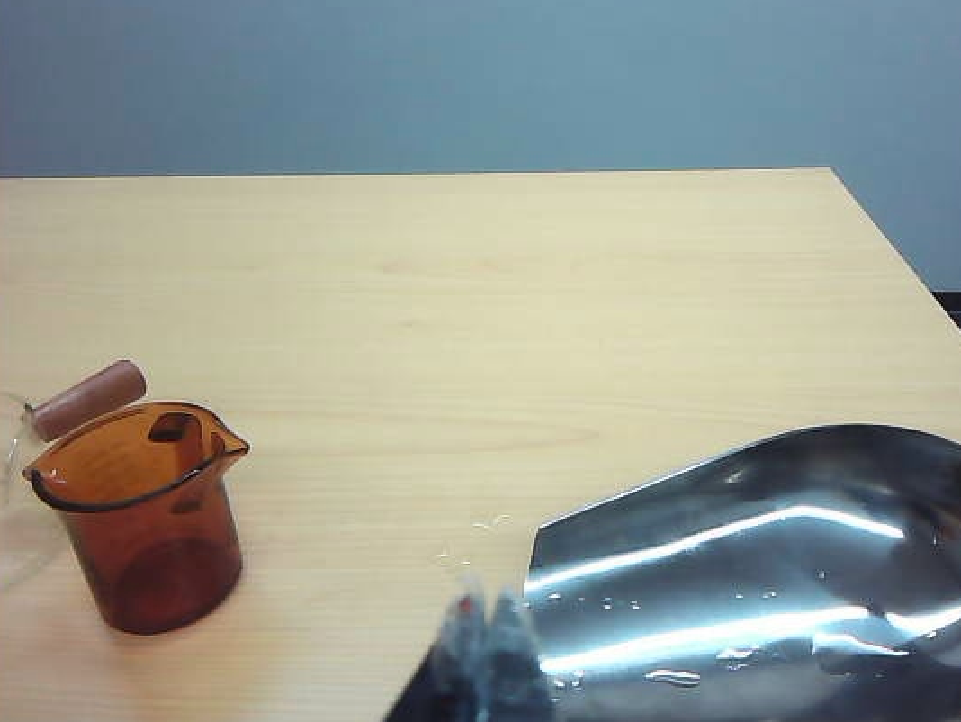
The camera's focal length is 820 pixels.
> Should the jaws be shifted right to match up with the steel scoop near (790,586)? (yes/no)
Yes.
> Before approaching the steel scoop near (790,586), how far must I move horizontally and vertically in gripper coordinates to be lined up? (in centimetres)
8.1 to the right and 14.5 down
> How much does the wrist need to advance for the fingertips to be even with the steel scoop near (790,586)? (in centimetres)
12.2
